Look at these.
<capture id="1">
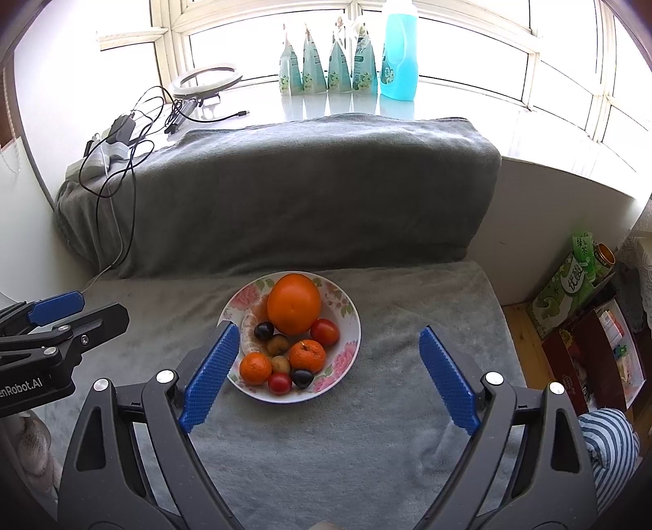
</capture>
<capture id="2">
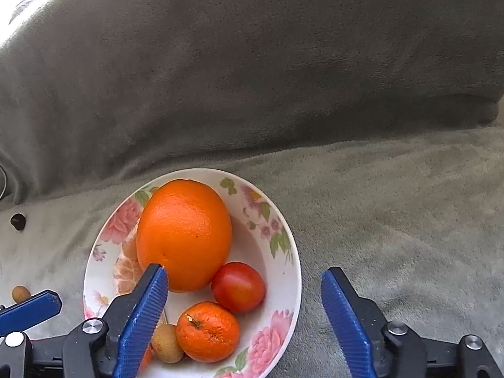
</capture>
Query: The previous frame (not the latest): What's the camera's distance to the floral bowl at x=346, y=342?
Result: 28.3 cm.
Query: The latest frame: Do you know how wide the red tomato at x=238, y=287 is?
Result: 3.4 cm.
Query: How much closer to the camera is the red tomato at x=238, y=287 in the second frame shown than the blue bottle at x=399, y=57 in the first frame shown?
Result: 24.3 cm.
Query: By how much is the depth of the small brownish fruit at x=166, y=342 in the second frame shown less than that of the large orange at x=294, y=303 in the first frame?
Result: 10.8 cm.
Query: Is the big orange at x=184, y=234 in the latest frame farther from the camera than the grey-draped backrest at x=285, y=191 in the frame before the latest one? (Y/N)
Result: N.
